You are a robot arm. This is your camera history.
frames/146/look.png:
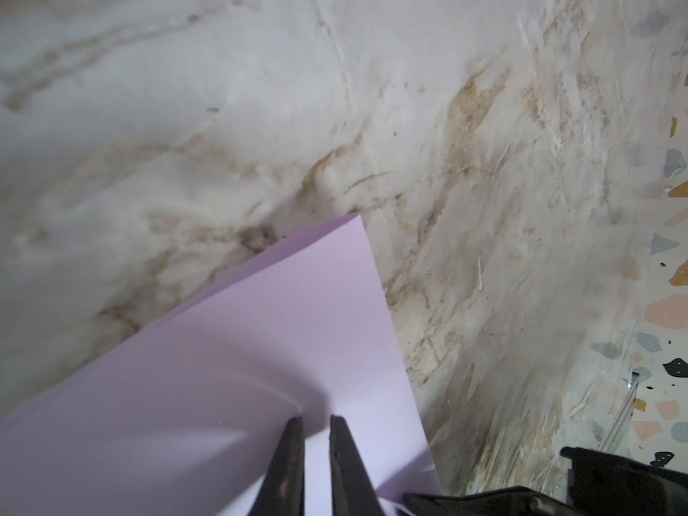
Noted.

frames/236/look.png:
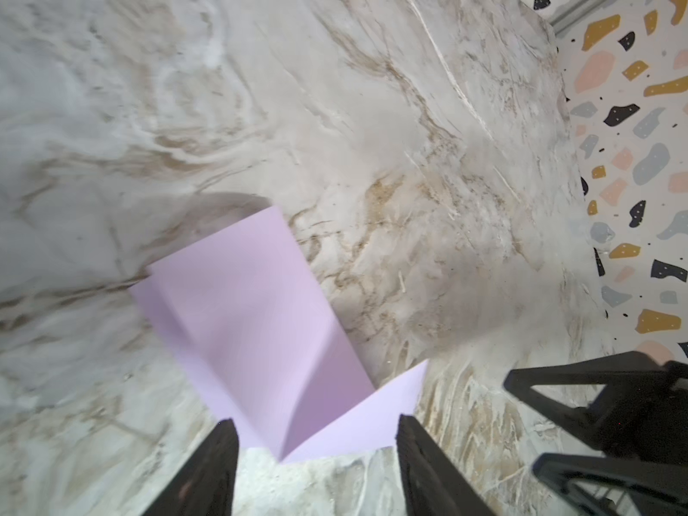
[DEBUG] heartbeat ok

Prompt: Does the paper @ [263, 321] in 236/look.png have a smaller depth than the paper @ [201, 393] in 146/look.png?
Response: No.

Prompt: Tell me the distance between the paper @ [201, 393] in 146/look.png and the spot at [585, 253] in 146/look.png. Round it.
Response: 32 centimetres.

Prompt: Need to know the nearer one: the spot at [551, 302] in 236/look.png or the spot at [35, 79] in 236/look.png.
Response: The spot at [35, 79] in 236/look.png.

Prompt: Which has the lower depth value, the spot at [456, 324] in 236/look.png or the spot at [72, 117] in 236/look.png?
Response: The spot at [72, 117] in 236/look.png.

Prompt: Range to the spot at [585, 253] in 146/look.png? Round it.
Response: 27 centimetres.

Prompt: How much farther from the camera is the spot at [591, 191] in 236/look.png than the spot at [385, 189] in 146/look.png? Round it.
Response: 50 centimetres.

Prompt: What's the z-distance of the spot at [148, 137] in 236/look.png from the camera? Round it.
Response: 16 centimetres.

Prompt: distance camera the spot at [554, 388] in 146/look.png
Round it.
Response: 27 centimetres.

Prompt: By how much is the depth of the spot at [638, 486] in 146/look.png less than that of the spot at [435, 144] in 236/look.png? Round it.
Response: 20 centimetres.

